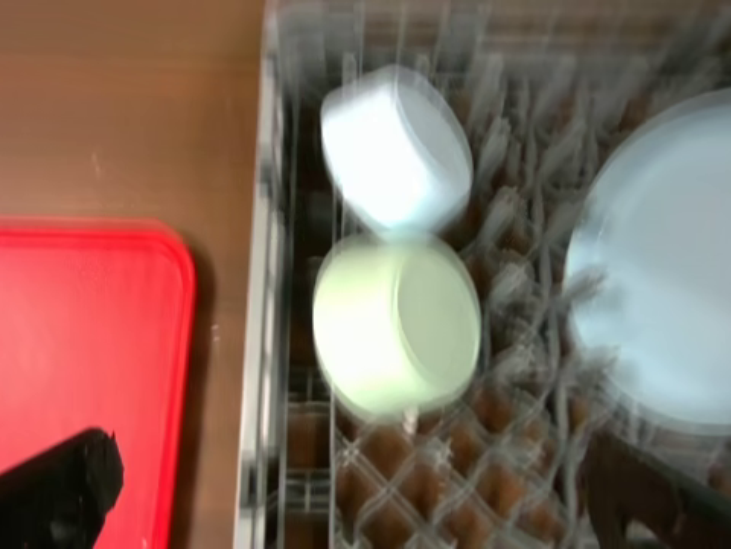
Along the depth axis, the surface at 130,357 lies beyond the surface at 11,484 by 31.1 centimeters.
From the look of it, the surface at 293,272 is 38.6 centimeters from the camera.
The surface at 192,87 sits 45.5 centimeters from the camera.
In camera coordinates, the surface at 104,37 has a depth of 46.5 centimeters.
Checking the surface at 121,80 against the surface at 552,325, the one with less depth is the surface at 552,325.
The surface at 192,87 and the surface at 293,272 sit about 21.4 centimeters from each other.
